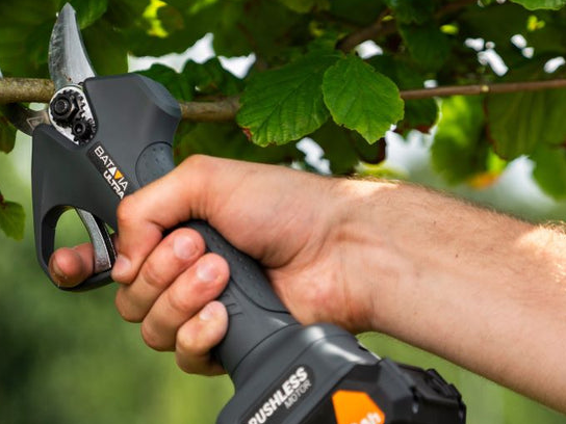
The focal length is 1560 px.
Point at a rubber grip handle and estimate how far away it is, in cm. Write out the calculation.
Location: (240, 286)
Opposite edges: (153, 144), (263, 340)
Size in pixels = sqrt((263 - 153)**2 + (340 - 144)**2) = 225 px
True size ~ 10.1 cm
Distance = focal length * true size / size in pixels = 1560 * 10.1 / 225 = 70.0 cm
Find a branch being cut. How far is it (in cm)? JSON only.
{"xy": [188, 111], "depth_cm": 76.0}
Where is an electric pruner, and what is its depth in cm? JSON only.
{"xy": [280, 367], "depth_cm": 66.8}
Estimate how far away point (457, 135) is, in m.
0.94
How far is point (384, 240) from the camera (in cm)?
71.7
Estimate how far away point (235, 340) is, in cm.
69.7
